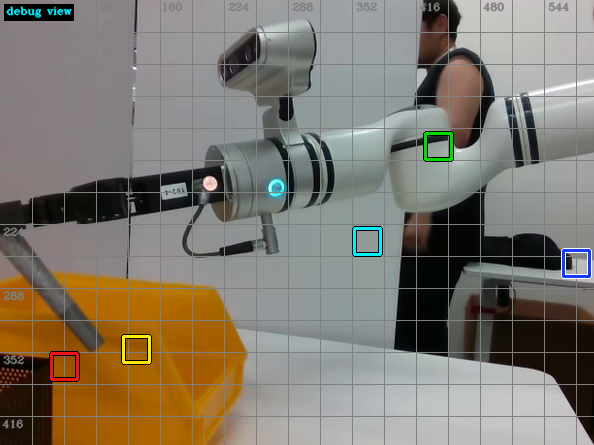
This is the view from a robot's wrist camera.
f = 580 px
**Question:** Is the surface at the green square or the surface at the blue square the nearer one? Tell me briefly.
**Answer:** The surface at the green square is closest.

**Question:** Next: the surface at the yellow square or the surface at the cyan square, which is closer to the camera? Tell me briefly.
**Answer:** The surface at the yellow square.

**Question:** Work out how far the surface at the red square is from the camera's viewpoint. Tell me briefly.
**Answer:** Depth: 0.429 m.

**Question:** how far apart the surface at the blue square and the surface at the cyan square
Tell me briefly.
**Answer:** 1.699 m

